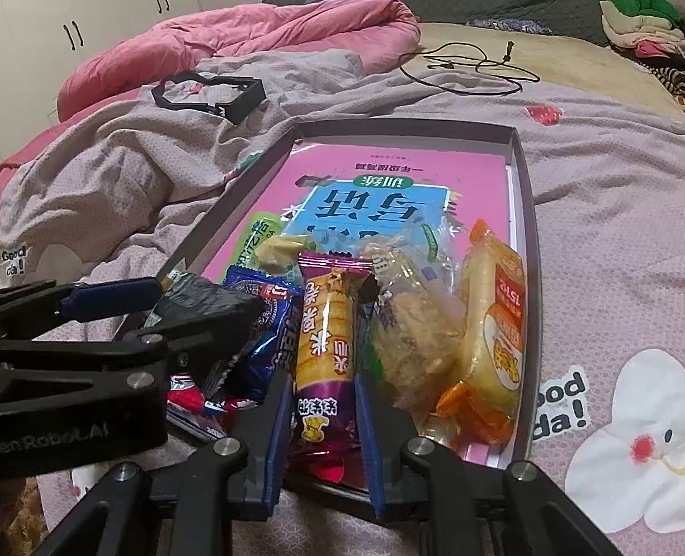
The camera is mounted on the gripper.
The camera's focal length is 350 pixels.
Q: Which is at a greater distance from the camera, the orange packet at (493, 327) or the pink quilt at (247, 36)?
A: the pink quilt
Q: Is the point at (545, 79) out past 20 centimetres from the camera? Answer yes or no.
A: Yes.
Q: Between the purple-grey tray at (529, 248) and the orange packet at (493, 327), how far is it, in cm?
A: Estimated: 8.4 centimetres.
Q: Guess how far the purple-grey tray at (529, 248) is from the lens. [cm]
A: 18.0 centimetres or so.
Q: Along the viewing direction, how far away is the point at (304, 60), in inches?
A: I'd estimate 20.1 inches.
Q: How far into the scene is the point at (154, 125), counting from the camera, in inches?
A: 12.8 inches or so.
